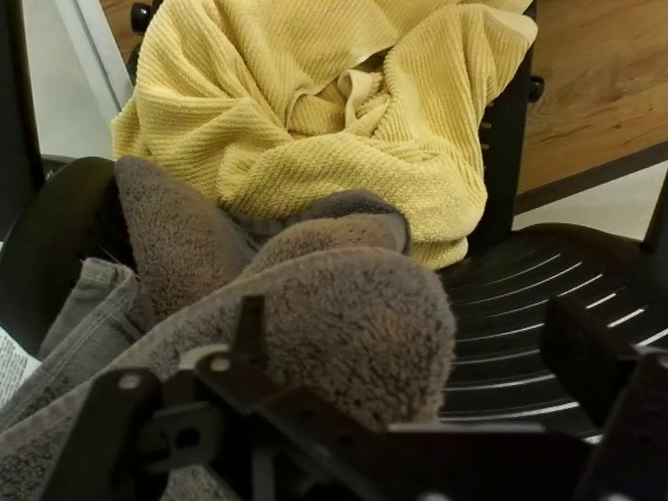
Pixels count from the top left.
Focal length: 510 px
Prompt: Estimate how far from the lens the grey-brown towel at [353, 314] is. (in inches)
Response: About 6.4 in from the camera.

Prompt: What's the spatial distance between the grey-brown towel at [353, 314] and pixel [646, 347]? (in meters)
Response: My estimate is 0.275 m.

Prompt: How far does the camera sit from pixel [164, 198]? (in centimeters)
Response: 33.1 cm, roughly.

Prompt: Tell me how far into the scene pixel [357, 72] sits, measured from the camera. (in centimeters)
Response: 54.3 cm.

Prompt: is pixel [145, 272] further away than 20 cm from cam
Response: yes

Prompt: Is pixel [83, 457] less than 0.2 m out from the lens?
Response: yes

